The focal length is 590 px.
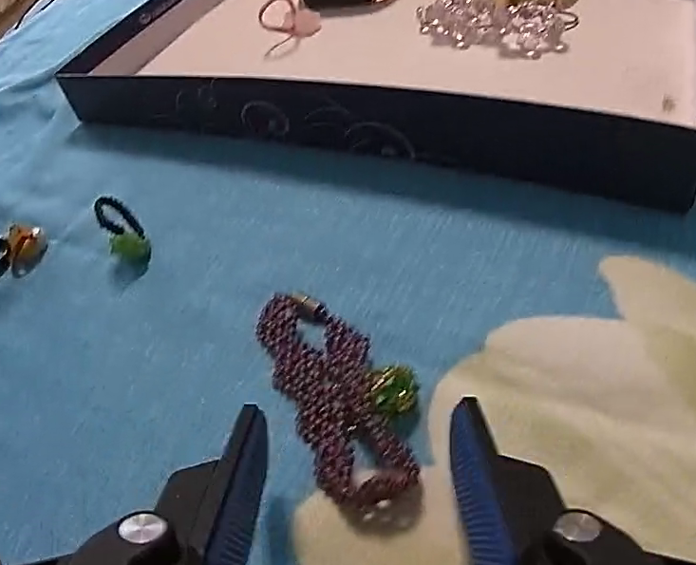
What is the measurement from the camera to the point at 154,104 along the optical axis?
0.244m

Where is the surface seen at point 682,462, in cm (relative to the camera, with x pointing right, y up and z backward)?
(7.6, -4.1, -11.2)

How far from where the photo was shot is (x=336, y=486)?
0.130 meters

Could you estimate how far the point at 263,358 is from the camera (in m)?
0.161

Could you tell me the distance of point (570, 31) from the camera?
23.7cm

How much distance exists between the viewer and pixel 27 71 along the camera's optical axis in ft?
1.243

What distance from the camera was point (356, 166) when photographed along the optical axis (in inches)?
8.06

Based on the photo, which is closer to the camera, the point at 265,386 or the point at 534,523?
the point at 534,523

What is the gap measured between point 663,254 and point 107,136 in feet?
0.821

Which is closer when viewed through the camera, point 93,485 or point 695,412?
point 695,412

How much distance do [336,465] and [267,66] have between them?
206 millimetres

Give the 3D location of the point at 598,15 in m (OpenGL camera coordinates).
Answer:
(0.121, 0.128, -0.242)

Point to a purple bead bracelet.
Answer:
[340, 417]

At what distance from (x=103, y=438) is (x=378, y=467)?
8.1 cm

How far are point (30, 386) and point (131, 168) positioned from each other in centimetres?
11.0

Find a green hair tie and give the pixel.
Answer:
(123, 237)

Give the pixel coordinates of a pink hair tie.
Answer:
(289, 19)

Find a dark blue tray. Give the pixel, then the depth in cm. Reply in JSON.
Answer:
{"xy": [378, 126], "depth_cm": 19.3}

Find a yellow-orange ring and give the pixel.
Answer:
[28,242]

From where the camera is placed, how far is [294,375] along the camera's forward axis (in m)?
0.154

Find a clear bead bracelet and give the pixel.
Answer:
(494, 24)

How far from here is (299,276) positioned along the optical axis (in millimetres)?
178
